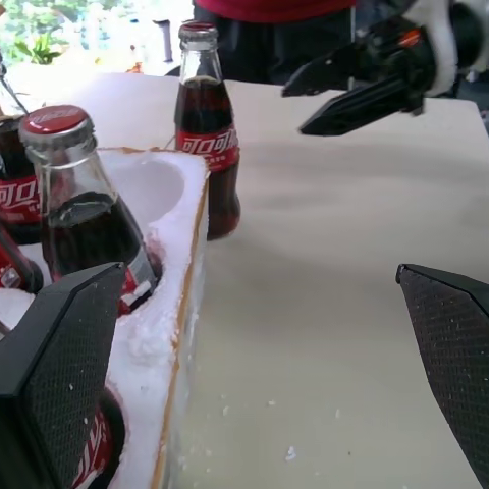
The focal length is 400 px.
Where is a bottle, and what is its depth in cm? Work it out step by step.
Pixel: (206, 132)
Edge pixels: (184, 23), (224, 236)
Apparent size = sqrt((224 - 184)^2 + (236 - 23)^2) = 217 px
Real size: about 17.3 cm
Depth = focal length * real size / apparent size = 400 * 17.3 / 217 = 31.9 cm
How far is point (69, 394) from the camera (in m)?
0.07
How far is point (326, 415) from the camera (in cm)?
24.7
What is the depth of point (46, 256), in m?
0.19
